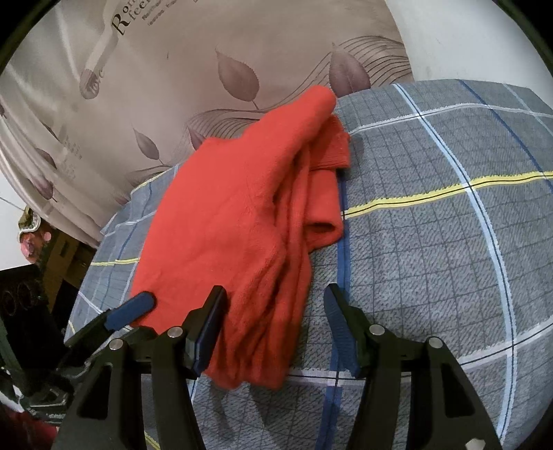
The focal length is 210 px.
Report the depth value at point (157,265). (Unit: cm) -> 17.5 cm
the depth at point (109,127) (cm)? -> 32.9 cm
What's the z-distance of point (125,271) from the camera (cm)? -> 30.2 cm
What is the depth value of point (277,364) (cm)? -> 10.1 cm
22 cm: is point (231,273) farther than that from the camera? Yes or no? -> no
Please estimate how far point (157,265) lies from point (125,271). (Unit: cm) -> 20.0 cm
